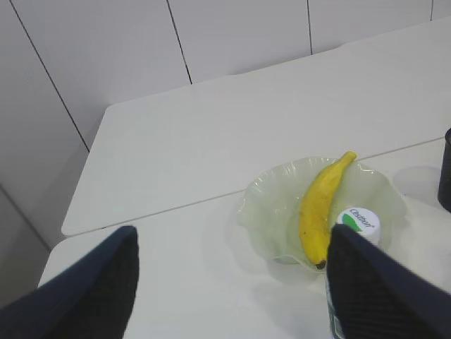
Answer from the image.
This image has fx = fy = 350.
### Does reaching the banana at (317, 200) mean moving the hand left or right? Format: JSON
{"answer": "right"}

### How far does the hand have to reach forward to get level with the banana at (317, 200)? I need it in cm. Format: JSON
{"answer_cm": 33.2}

